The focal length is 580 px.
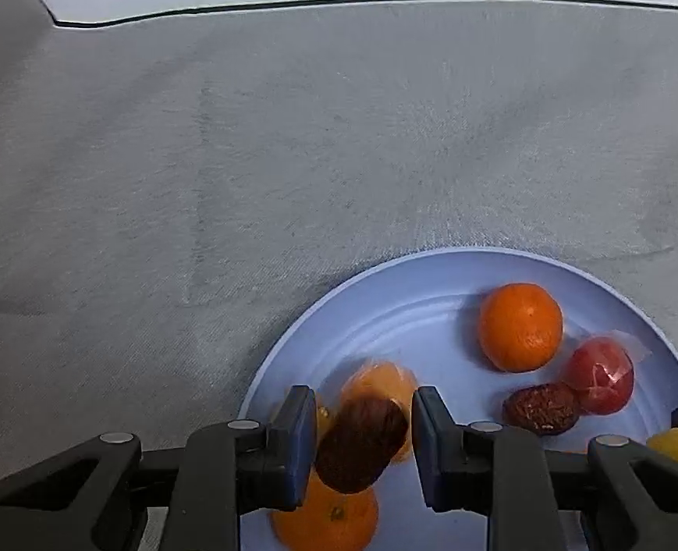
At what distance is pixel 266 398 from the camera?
215mm

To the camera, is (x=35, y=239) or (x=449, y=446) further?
(x=35, y=239)

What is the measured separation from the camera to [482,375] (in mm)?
237

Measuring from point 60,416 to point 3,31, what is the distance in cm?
21.3

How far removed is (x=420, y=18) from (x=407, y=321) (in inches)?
8.37

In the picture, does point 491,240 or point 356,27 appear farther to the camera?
point 356,27

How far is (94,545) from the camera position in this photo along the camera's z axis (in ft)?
0.208

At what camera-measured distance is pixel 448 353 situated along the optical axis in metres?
0.241

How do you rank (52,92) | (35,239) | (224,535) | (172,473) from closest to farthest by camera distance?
(224,535)
(172,473)
(35,239)
(52,92)

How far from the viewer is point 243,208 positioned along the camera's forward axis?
0.916ft

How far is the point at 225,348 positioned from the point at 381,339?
67mm

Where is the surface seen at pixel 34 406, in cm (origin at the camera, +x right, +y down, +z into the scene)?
(-13.5, 5.8, 22.8)

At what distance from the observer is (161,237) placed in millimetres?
270

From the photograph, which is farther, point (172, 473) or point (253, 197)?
point (253, 197)

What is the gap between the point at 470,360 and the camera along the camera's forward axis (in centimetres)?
24.0

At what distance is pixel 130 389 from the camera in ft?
0.774

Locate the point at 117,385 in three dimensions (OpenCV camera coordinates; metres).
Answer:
(-0.096, 0.048, 0.236)

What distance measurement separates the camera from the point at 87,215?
0.270 m

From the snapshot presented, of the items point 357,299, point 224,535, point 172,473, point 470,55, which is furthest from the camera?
point 470,55

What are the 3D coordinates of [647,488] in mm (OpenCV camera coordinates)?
(51, 36, 82)

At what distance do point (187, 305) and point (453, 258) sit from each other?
11.9 centimetres

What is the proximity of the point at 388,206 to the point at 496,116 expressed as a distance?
0.291ft

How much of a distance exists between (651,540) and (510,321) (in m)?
0.170
